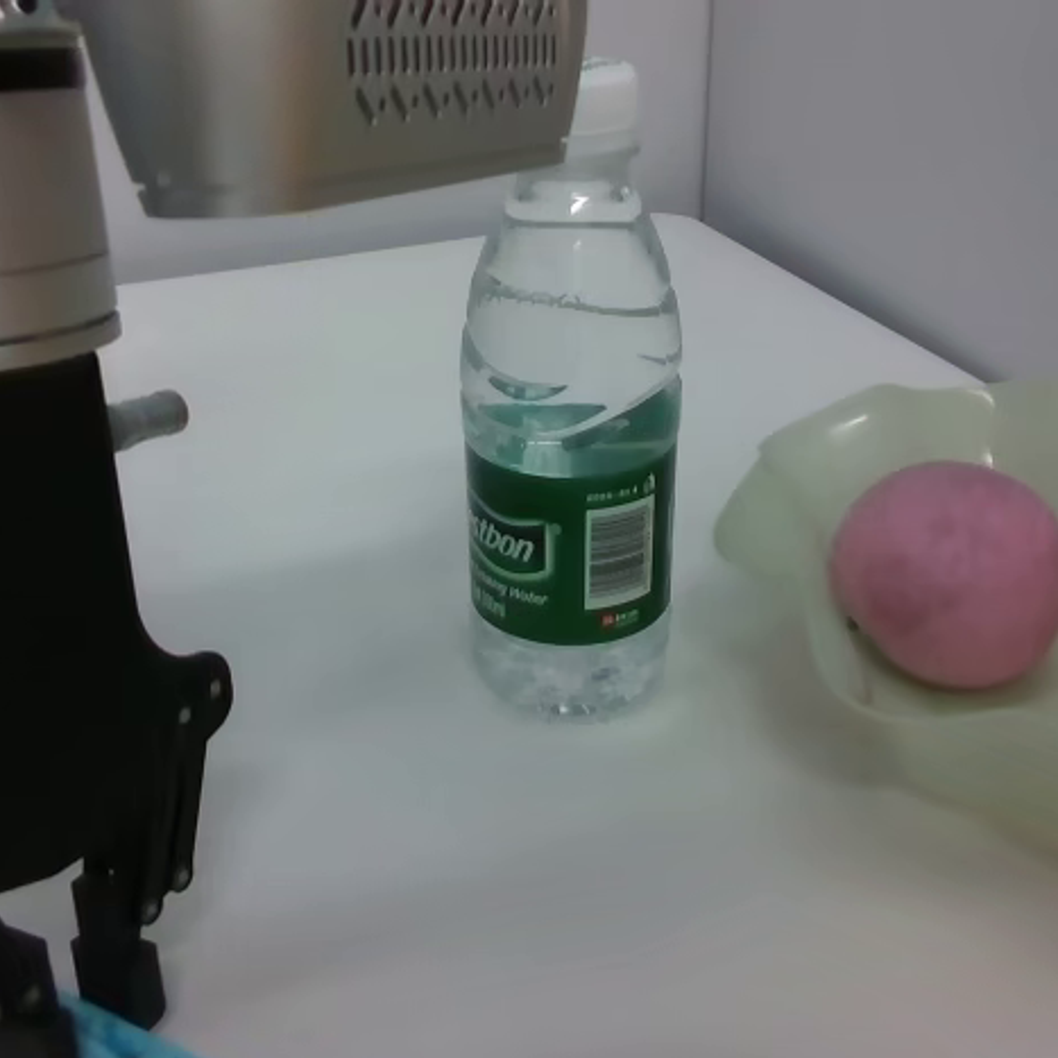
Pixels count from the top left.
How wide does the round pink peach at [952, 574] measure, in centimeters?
6.6 cm

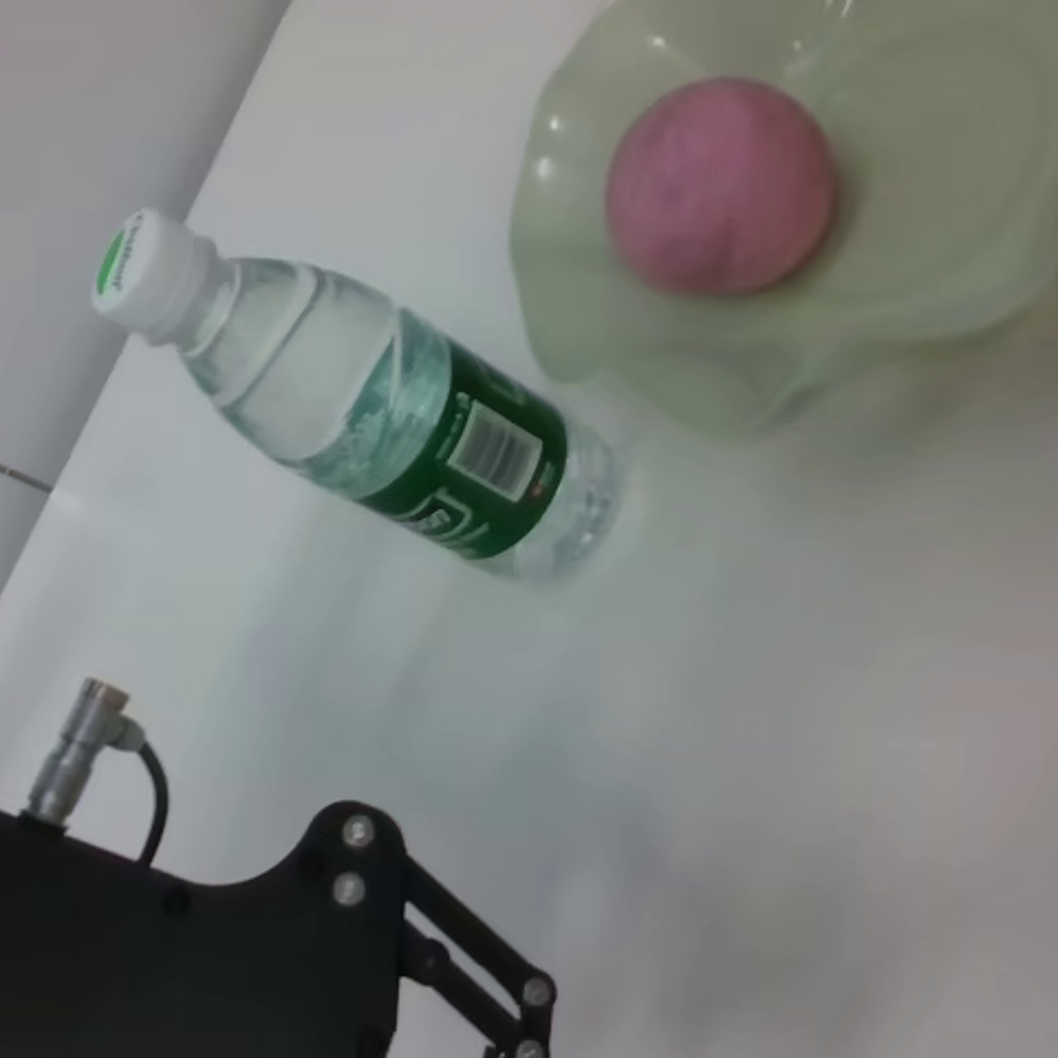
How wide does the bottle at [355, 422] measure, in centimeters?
5.7 cm

